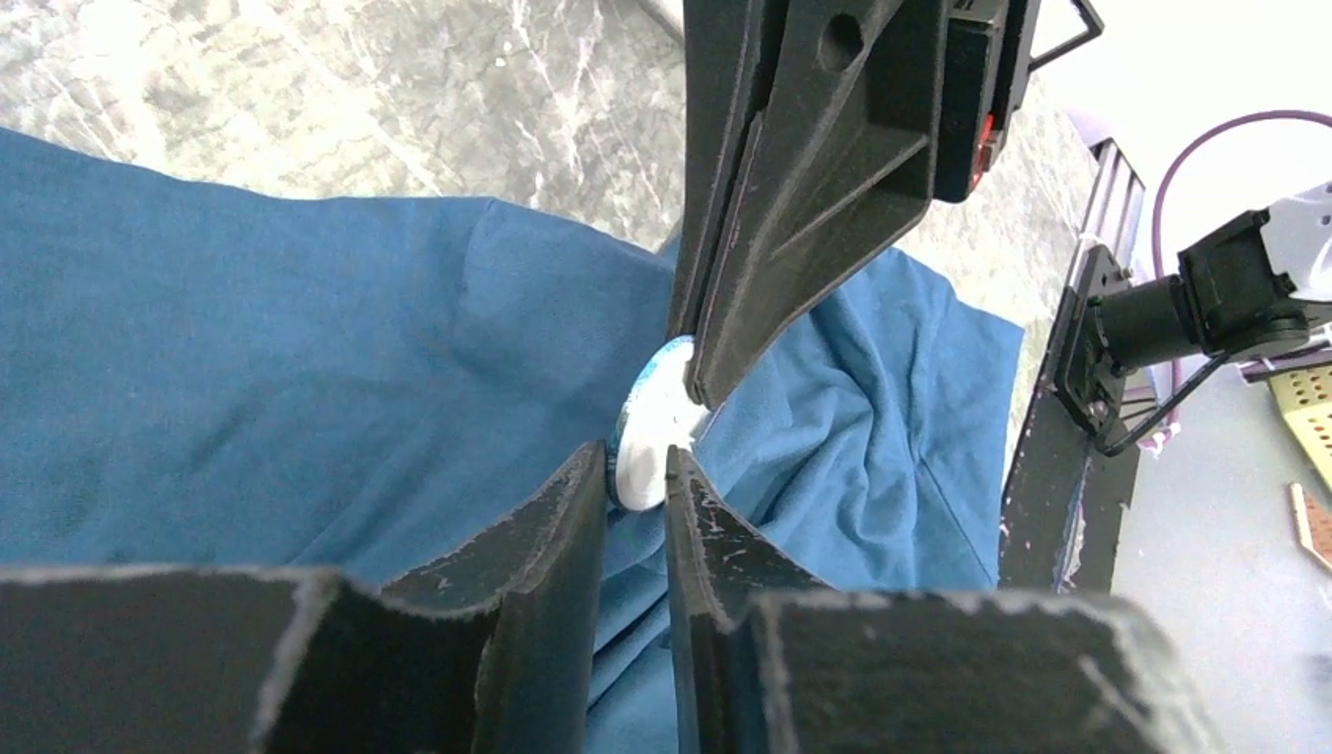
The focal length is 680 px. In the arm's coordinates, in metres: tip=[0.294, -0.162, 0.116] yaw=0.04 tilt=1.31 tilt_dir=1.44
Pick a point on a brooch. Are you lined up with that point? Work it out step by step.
Brooch: pixel (655, 439)
Where the gripper would land, going straight down: (636, 460)
Offset right in the image ≈ 0.002 m
Offset up in the image ≈ 0.004 m
Image right, in the arm's axes = (cos(yaw), sin(yaw)) = (cos(0.04), sin(0.04)) = (0.999, 0.040)
Image up, in the arm's axes = (-sin(yaw), cos(yaw)) = (-0.040, 0.999)
Move = offset right × image right + offset up × image up = 0.002 × (0.999, 0.040) + 0.004 × (-0.040, 0.999) = (0.002, 0.004) m
Target = tip + move = (0.294, -0.162) + (0.002, 0.004) = (0.296, -0.158) m
Length of the move = √(0.002² + 0.004²) = 0.004 m
Lined up (within 0.02 m)? 0.004 < 0.02, so yes
